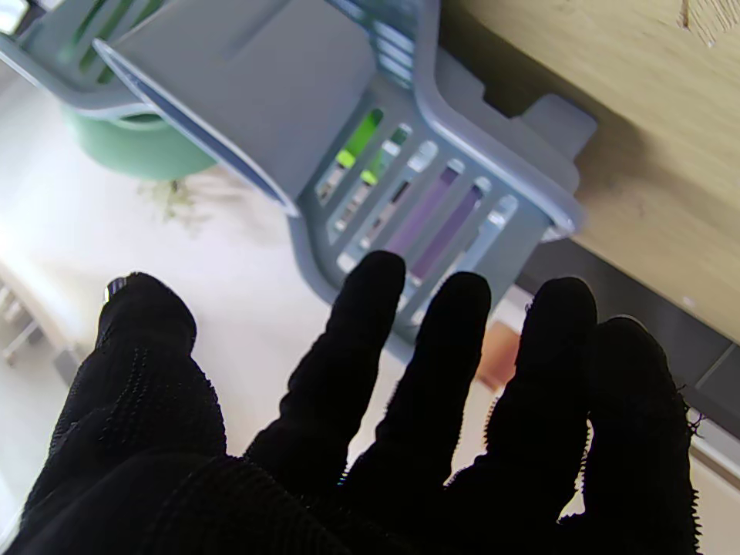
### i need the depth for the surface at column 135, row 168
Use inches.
Estimated at 12.5 inches.

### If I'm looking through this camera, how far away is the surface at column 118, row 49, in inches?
I'd estimate 8.7 inches.

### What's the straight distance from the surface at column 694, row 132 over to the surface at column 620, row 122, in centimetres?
Looks like 4.2 centimetres.

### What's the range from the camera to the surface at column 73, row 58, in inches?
The depth is 12.1 inches.

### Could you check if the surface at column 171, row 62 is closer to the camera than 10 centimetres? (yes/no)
no

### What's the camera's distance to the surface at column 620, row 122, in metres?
Depth: 0.255 metres.

